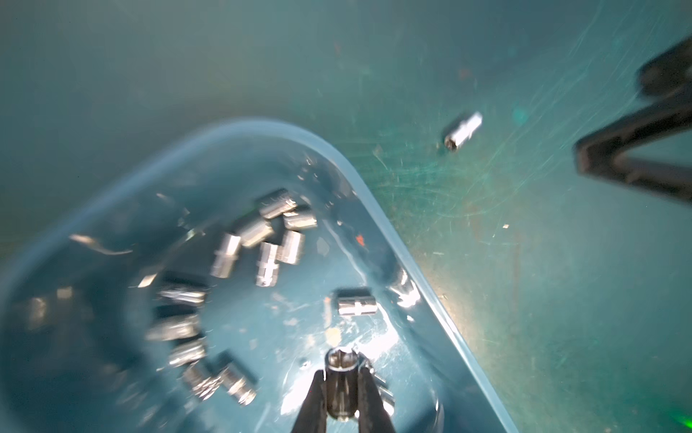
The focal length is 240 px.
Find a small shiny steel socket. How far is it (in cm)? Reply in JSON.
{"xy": [294, 239], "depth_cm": 15.5}
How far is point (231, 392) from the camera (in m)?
0.159
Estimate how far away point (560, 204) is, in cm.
19.6
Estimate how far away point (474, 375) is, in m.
0.119
